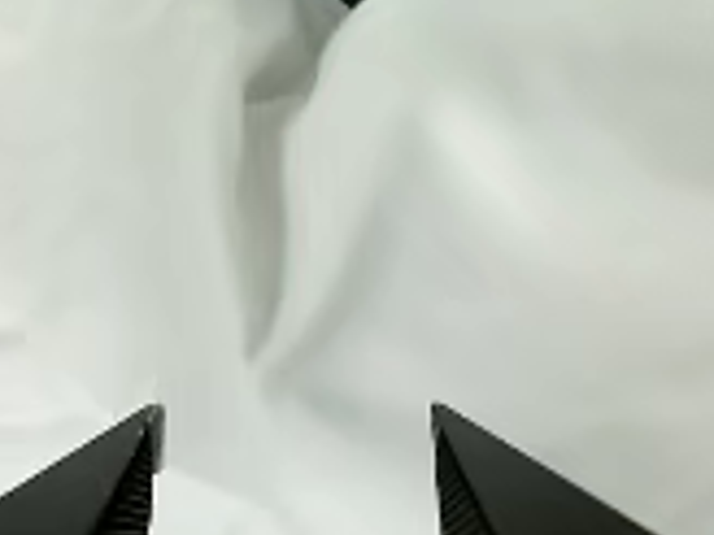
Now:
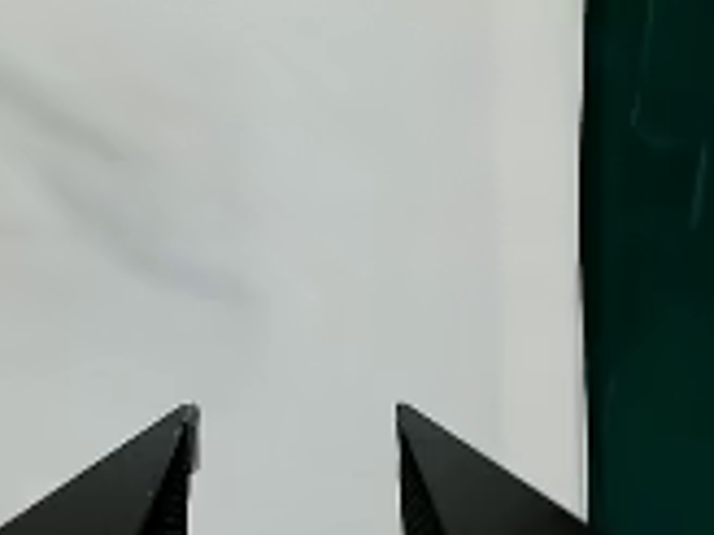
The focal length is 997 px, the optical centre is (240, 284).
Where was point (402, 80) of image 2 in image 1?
out of view
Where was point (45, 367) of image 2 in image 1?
out of view
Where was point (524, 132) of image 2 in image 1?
out of view
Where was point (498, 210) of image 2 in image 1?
out of view
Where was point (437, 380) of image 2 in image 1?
out of view
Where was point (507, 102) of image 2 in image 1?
out of view
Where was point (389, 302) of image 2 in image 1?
out of view
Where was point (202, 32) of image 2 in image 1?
[713, 527]
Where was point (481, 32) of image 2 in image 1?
out of view
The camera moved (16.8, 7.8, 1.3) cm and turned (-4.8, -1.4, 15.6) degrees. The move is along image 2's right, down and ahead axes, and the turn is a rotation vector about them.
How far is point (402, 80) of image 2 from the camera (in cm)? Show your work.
Same point in image 1: out of view, so can't triangulate
Depth by eye ≈ 27.1 cm
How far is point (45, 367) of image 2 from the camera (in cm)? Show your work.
Same point in image 1: out of view, so can't triangulate
Depth by eye ≈ 32.7 cm
